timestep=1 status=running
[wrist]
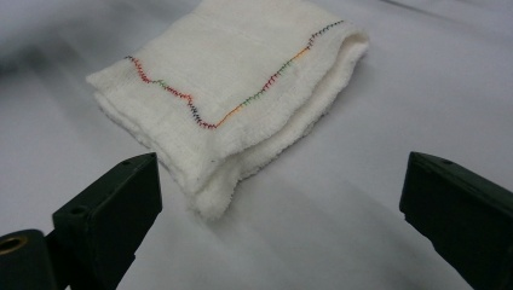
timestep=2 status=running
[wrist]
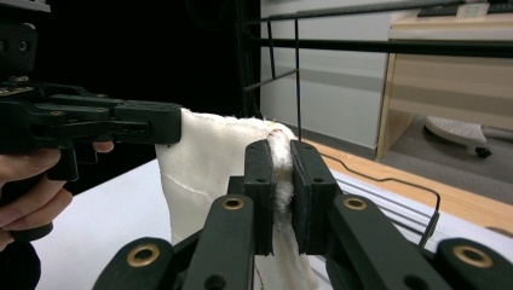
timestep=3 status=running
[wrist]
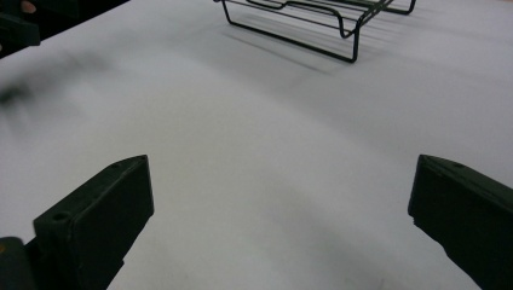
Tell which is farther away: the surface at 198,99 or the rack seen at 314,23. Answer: rack seen at 314,23
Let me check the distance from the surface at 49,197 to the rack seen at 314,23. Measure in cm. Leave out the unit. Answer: 32.7
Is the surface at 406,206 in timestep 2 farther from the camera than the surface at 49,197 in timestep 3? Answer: Yes
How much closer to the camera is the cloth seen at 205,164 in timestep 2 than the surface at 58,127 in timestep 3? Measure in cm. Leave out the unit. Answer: 11.6
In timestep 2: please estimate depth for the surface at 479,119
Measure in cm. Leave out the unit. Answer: 114.3
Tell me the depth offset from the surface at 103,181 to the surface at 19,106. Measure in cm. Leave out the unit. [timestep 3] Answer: 25.9
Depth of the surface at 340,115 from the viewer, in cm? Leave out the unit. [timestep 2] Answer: 158.3
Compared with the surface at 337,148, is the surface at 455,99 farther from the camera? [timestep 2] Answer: No
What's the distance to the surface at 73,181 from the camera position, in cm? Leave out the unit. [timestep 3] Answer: 22.4
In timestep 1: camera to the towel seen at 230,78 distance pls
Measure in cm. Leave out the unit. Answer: 15.8
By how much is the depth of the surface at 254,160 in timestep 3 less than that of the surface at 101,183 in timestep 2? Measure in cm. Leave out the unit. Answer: 131.4
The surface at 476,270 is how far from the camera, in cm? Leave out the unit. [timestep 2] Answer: 4.4
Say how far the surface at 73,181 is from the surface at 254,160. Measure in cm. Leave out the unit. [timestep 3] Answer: 15.9
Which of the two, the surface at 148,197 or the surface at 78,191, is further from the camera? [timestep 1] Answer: surface at 78,191
